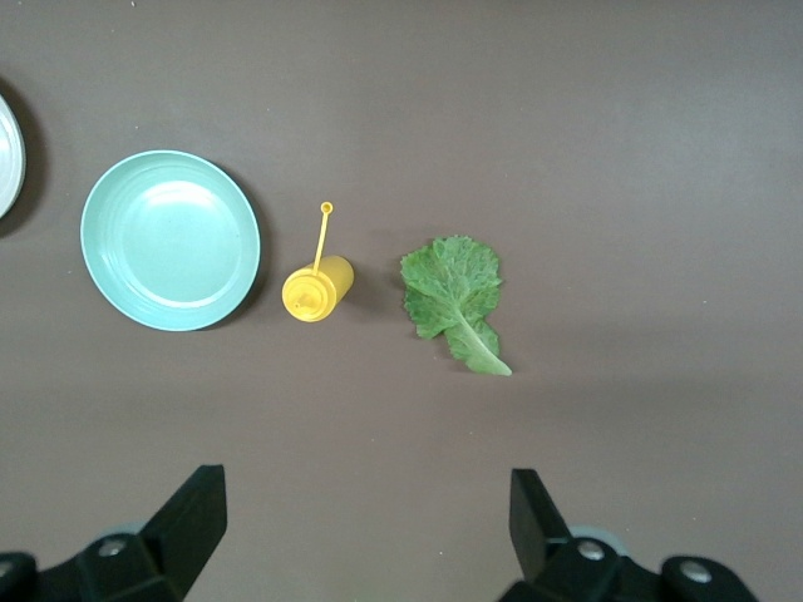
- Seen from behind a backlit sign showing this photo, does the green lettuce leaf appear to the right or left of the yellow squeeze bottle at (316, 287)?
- left
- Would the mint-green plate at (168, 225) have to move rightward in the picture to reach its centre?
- yes
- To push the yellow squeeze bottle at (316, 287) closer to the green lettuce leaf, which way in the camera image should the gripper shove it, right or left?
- right
